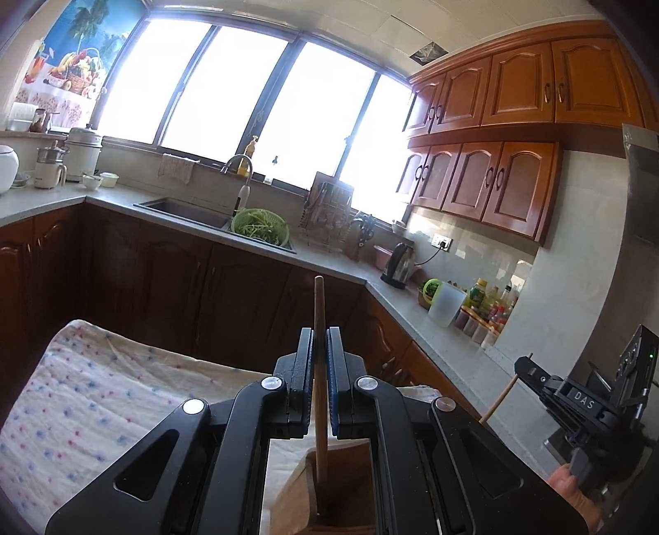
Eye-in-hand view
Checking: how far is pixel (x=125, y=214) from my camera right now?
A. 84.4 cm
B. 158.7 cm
A.
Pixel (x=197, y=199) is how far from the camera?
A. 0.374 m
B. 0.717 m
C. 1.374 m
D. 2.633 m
C.
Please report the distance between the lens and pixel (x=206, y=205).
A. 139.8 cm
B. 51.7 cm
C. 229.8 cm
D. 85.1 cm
A.
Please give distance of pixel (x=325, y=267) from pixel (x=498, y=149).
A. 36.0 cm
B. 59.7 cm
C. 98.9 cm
C.
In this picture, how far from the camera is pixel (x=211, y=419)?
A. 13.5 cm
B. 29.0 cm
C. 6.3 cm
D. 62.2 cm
C.
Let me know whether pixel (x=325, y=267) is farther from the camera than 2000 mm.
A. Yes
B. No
B.
